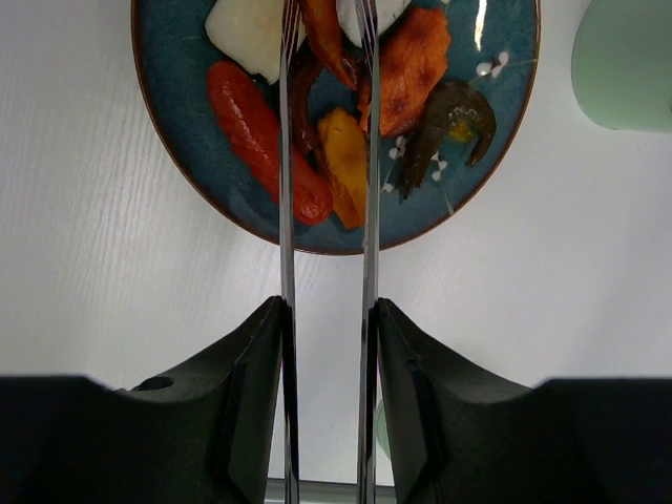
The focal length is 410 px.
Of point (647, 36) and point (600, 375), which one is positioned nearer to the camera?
point (647, 36)

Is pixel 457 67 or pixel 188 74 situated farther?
pixel 457 67

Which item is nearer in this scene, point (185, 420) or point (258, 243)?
point (185, 420)

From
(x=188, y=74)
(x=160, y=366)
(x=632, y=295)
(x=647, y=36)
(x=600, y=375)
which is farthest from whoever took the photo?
(x=600, y=375)

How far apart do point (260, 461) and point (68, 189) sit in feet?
0.663

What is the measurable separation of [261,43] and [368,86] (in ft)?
0.205

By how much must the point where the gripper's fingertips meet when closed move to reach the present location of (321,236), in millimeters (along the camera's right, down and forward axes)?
(-8, -31, 96)

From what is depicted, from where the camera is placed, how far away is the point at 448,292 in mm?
315

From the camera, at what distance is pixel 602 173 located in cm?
30.8

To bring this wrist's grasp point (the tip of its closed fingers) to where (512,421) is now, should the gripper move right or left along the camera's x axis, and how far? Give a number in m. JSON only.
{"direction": "right", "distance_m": 0.021}

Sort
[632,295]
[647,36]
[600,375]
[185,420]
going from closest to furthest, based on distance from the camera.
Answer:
[185,420] < [647,36] < [632,295] < [600,375]

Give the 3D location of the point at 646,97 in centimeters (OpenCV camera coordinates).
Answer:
(17.7, -9.1, 23.2)

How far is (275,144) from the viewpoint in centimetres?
21.3

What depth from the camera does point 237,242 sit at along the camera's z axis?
262 millimetres

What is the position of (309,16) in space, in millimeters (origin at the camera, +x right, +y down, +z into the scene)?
(-14, -115, 195)

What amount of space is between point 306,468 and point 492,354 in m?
0.188

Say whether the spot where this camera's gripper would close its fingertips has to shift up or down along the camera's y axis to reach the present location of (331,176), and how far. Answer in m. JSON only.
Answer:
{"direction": "up", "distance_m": 0.064}

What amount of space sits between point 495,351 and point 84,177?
327 mm

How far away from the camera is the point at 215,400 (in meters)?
0.065

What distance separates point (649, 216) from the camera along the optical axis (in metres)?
0.334

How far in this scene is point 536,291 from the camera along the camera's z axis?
1.098ft

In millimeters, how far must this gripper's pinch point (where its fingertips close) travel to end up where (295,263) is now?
129

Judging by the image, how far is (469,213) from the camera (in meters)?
0.294

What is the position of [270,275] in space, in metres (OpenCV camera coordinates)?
(-0.045, 0.013, 0.276)

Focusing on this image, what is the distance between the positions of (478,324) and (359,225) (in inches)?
6.05

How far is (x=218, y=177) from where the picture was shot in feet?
0.725
